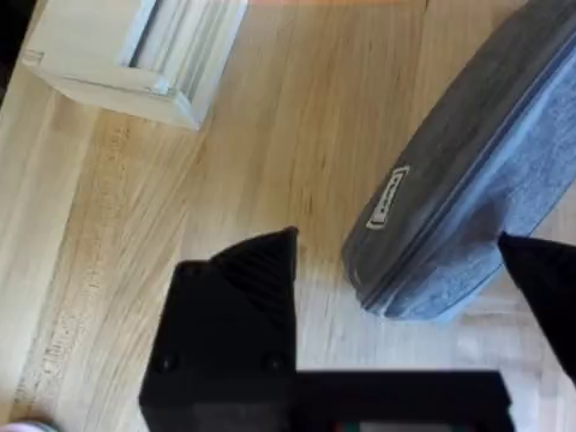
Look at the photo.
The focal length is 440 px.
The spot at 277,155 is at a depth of thirty centimetres.
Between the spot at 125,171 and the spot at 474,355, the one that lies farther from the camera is the spot at 125,171.
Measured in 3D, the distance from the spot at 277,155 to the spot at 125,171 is eleven centimetres.
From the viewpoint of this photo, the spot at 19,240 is thirty-three centimetres away.
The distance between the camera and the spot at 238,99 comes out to thirty-two centimetres.
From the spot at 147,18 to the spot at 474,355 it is twenty-nine centimetres.
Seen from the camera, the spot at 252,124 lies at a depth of thirty-one centimetres.
